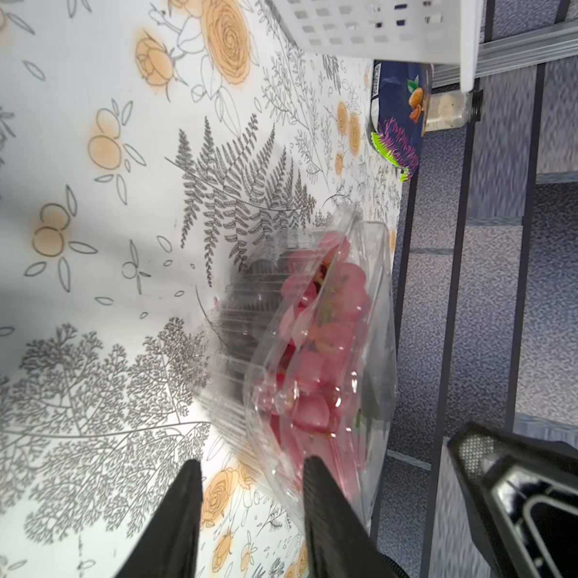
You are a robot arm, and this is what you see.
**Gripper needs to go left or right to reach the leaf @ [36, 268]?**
left

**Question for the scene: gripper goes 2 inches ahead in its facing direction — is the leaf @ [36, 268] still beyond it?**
nope

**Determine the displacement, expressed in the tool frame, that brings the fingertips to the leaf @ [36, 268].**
left: 2.6 inches, then up: 1.8 inches, then forward: 1.3 inches

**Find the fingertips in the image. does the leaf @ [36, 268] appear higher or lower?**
higher

